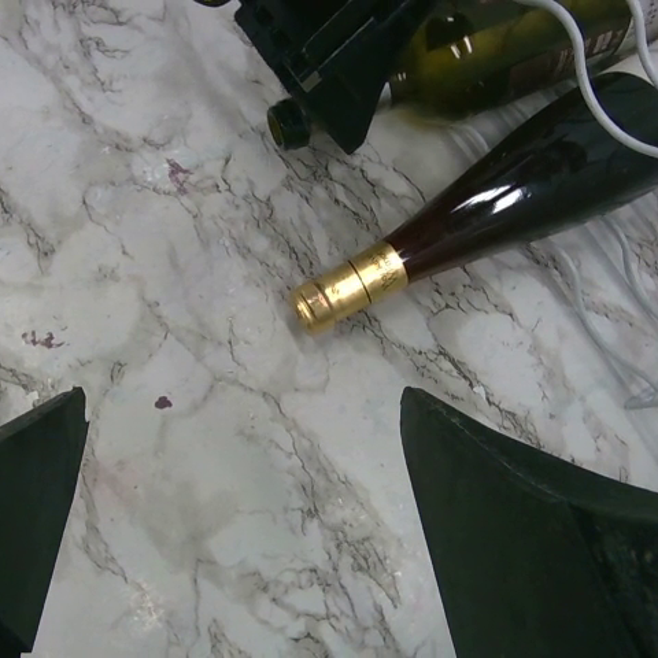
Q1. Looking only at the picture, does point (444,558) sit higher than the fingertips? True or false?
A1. False.

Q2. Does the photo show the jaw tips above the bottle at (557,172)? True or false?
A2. False.

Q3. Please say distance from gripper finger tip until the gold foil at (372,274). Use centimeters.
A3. About 16.6 cm straight-line.

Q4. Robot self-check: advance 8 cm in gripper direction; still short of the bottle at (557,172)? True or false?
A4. True

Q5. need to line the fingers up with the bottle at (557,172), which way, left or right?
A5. Hmm, right.

